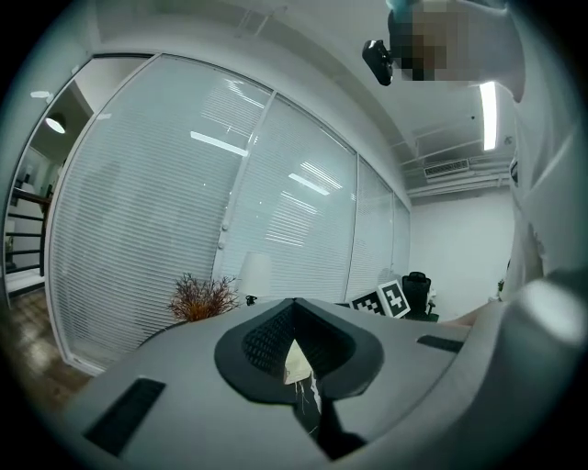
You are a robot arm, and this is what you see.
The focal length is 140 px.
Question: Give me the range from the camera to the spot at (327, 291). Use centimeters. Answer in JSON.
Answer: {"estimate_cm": 105}

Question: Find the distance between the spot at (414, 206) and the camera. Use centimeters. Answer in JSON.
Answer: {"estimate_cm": 259}

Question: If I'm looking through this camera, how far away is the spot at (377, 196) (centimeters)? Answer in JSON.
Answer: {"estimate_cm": 160}

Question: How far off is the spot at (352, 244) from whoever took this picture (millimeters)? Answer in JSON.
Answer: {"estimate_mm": 1240}

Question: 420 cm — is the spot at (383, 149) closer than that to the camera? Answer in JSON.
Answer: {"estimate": true}

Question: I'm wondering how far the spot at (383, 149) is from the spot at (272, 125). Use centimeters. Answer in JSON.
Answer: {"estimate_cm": 209}

